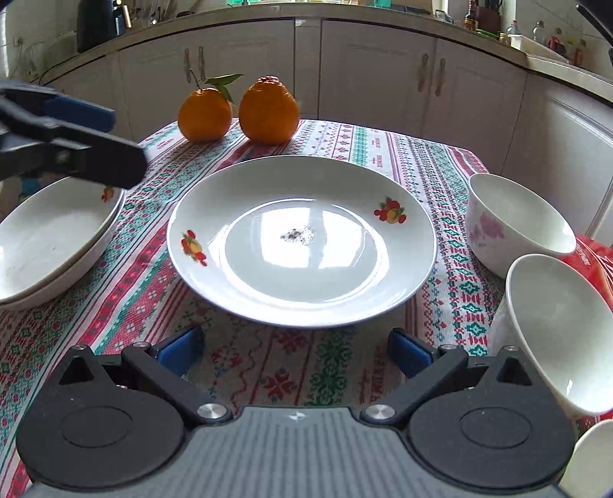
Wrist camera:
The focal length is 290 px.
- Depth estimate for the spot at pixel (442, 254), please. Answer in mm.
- I'd say 210 mm.
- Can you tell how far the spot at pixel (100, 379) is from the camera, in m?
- Estimated at 0.06 m.
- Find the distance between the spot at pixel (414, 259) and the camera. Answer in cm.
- It's 17 cm away.
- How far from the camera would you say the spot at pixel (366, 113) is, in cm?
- About 88 cm.
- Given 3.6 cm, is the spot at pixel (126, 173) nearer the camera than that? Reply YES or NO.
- NO
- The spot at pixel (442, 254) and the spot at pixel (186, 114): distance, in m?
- Just about 0.36 m.
